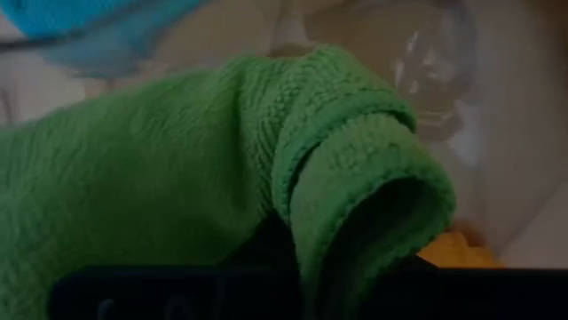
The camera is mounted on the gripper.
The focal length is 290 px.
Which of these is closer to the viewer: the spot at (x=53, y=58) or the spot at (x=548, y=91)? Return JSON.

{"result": "spot at (x=548, y=91)"}

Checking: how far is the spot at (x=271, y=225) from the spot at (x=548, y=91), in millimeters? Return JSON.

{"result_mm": 119}

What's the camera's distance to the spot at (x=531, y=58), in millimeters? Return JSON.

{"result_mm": 106}

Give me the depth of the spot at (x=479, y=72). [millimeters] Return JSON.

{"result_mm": 111}

